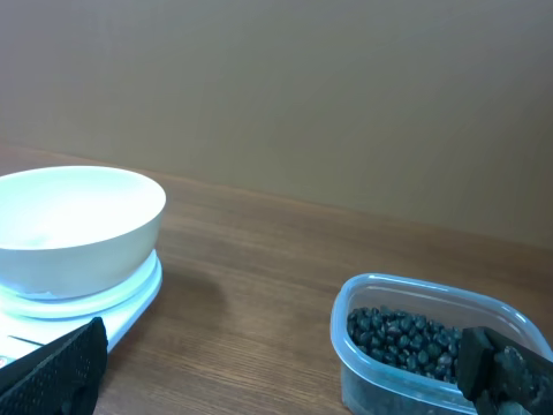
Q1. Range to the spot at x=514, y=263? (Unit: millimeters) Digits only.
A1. 525

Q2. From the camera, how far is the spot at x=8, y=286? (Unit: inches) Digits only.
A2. 11.4

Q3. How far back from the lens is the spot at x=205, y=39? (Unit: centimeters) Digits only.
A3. 57.9

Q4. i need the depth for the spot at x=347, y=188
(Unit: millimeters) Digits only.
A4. 619

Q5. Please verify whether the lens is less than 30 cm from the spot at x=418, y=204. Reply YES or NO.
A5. NO.

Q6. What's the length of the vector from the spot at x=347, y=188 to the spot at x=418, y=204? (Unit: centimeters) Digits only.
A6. 11.8

